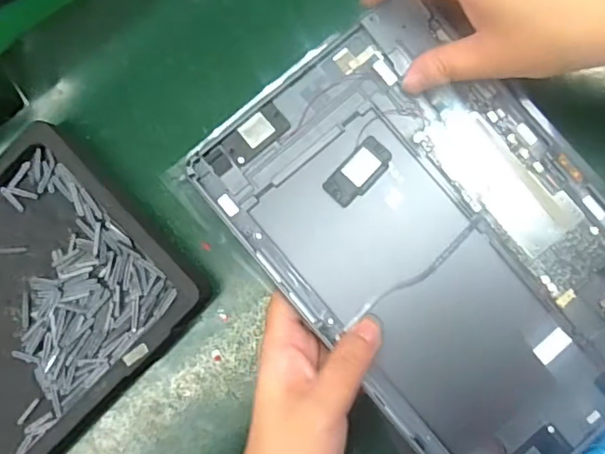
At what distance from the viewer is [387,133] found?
28.5 cm

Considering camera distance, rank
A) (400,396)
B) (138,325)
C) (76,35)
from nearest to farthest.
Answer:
(400,396)
(138,325)
(76,35)

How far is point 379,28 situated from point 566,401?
230 millimetres

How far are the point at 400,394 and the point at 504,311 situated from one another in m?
0.072

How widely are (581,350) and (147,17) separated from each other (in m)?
0.337

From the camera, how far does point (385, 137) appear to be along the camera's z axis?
28.5 cm

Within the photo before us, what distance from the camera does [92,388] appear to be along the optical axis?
1.101 feet

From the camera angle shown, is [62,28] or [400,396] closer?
[400,396]

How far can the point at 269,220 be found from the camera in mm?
290

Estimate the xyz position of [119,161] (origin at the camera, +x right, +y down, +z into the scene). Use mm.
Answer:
(-115, -42, 354)

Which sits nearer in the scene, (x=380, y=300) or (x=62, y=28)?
(x=380, y=300)

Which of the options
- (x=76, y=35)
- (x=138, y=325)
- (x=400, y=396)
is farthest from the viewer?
(x=76, y=35)

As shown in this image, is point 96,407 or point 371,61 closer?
point 371,61

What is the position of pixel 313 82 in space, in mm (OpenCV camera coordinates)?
(8, -82, 294)

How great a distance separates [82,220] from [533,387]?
0.288m

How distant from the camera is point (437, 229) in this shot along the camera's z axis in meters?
0.278

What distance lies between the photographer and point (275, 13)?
1.118 ft

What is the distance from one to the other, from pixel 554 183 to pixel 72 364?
1.020 feet

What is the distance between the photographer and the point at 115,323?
1.107 ft

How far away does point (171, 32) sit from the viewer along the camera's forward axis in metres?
0.353

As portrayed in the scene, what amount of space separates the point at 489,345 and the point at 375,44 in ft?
0.592

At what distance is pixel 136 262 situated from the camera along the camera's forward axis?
0.335 meters

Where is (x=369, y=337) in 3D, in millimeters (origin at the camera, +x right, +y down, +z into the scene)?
(36, 58, 267)
